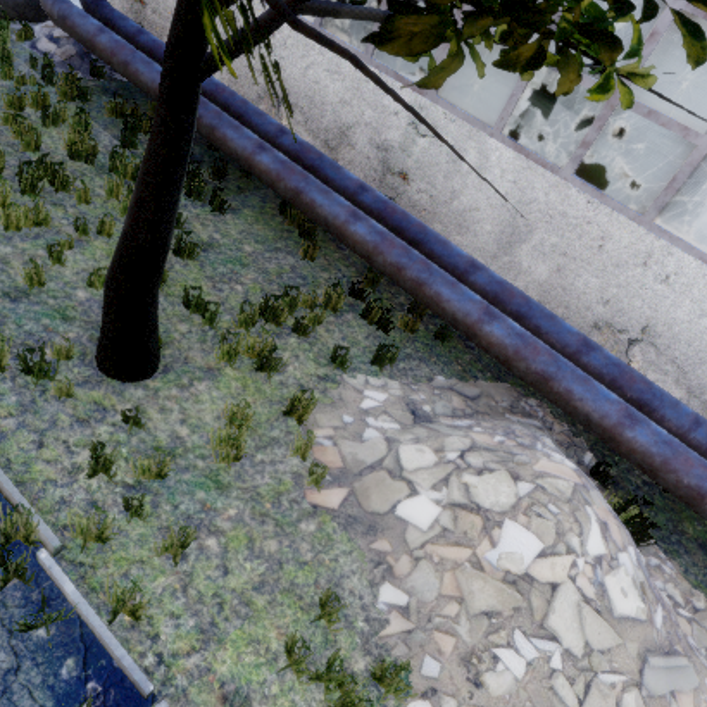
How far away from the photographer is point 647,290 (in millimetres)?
8457

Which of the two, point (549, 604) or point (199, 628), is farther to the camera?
point (549, 604)

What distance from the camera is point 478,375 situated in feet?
29.2

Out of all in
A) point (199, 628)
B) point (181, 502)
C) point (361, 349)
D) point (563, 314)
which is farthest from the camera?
point (563, 314)

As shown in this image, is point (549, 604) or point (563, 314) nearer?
point (549, 604)

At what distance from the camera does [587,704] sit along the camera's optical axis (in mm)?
5128

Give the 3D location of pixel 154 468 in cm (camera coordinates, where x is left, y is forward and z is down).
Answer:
(201, 539, 115)

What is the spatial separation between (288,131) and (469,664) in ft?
29.1

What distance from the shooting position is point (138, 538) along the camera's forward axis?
5.00 m

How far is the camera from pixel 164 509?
5.31m

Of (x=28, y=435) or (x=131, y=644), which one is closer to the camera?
(x=131, y=644)

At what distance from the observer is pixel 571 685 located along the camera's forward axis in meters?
5.12

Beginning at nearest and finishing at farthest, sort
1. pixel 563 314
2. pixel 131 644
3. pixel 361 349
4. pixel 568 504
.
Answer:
pixel 131 644 → pixel 568 504 → pixel 361 349 → pixel 563 314

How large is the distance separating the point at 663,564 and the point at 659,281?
390 cm

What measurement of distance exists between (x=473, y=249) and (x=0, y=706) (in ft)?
28.9

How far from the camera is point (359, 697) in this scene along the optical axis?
4.28 m

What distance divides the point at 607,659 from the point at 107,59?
12537 mm

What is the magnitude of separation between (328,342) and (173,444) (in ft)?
9.86

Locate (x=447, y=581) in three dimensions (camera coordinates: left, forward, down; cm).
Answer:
(-91, 547, 225)

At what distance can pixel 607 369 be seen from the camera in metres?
8.00

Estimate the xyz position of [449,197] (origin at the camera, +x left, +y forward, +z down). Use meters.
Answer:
(-1.63, 9.80, -2.72)

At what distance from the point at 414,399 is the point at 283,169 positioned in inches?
171

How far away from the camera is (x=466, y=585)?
17.7 feet
